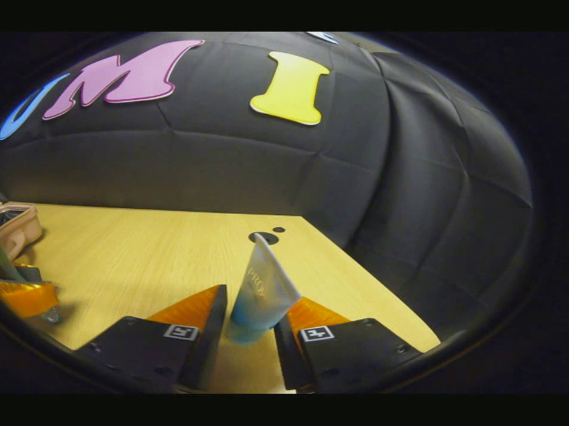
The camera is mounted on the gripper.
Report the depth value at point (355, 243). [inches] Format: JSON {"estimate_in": 23.9}
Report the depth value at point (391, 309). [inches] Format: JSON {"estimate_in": 7.7}
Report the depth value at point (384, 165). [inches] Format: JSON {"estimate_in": 21.0}
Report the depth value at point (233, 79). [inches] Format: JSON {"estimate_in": 10.7}
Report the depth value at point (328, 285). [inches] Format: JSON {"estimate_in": 9.2}
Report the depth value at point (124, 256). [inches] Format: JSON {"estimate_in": 7.1}
